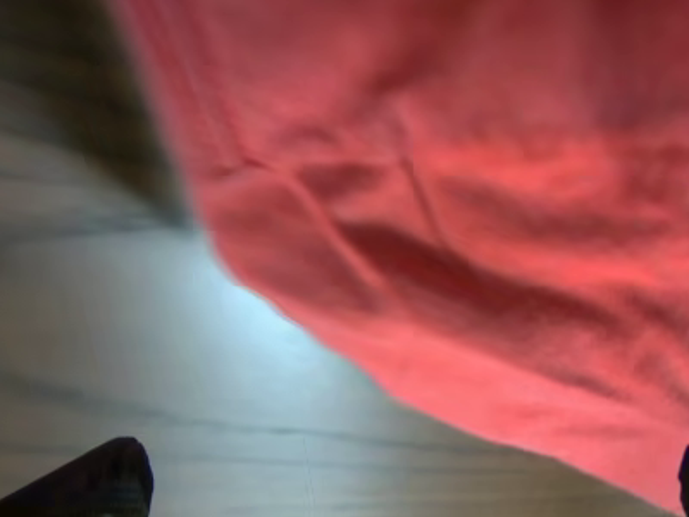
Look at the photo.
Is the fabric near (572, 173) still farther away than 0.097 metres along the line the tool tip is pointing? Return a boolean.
false

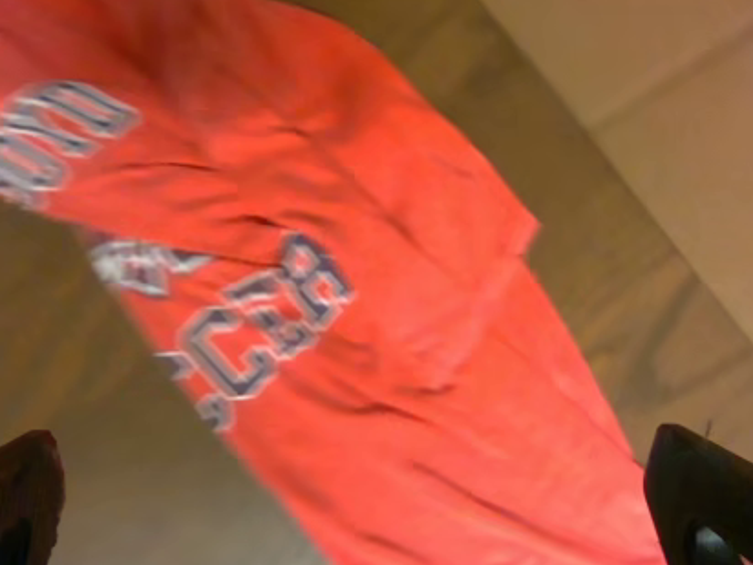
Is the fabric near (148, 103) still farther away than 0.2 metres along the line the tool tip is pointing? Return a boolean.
true

